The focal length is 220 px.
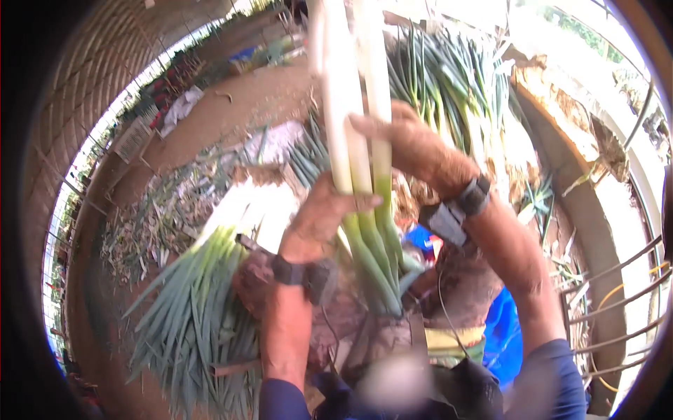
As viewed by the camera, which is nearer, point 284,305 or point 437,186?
point 437,186

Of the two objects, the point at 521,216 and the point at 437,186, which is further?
the point at 521,216

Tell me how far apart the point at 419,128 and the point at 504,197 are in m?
0.794

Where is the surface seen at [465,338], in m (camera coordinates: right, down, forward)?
(0.259, 0.287, 0.382)

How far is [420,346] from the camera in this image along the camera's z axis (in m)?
0.368

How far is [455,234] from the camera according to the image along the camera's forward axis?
24.6 cm

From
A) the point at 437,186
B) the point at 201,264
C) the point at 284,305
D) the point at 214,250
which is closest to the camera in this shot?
the point at 437,186

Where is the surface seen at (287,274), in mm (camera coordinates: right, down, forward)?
(-89, 85, 282)

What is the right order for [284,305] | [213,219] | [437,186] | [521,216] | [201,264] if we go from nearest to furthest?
[437,186], [284,305], [201,264], [213,219], [521,216]

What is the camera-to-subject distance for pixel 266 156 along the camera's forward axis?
1328mm

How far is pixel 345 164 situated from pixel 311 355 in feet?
1.354

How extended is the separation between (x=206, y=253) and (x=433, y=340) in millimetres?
647

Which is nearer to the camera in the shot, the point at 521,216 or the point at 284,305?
the point at 284,305

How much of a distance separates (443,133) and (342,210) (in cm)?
75.4

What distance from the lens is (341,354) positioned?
406 millimetres

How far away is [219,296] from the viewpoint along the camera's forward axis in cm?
46.4

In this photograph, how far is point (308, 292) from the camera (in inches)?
11.52

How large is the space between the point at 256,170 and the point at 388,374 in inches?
31.58

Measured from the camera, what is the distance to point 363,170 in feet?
0.888

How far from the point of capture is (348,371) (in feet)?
1.223

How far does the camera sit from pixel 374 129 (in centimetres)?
21.2

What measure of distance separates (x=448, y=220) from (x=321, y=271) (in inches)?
6.76

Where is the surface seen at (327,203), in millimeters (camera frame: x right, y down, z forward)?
(-29, -13, 264)
